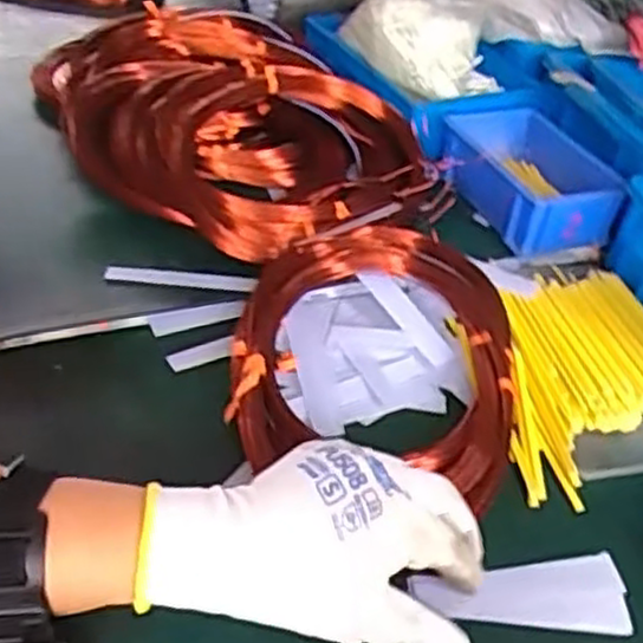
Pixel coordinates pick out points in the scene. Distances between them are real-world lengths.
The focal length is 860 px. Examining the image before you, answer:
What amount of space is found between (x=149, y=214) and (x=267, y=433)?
216 millimetres

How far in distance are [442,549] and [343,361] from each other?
0.173 metres

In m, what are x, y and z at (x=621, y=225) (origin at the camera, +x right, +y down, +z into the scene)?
(0.227, -0.073, 0.645)

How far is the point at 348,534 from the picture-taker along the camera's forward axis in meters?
0.378

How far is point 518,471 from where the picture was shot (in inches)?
19.90

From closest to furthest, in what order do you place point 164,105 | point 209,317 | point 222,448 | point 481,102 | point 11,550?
1. point 11,550
2. point 222,448
3. point 209,317
4. point 164,105
5. point 481,102

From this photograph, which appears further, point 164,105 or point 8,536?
point 164,105

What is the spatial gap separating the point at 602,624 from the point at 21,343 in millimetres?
362

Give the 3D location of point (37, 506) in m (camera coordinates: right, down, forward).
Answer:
(-0.119, 0.077, 0.371)

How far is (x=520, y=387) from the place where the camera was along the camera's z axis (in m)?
0.539

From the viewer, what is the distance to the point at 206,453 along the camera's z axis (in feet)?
1.662

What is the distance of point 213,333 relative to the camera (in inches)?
22.04

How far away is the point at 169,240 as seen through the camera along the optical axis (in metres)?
0.615

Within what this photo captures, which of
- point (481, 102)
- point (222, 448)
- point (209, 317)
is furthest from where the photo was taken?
point (481, 102)

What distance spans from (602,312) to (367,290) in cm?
16.6

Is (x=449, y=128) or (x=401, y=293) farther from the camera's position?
(x=449, y=128)

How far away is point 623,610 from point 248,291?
29.0 cm

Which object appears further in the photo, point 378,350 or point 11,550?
point 378,350

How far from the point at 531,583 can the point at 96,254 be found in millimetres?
350

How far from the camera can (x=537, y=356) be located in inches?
22.74

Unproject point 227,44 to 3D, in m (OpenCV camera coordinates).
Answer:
(-0.085, -0.249, 0.755)

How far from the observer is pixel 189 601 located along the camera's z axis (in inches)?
15.26

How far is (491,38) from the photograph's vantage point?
80.1 centimetres
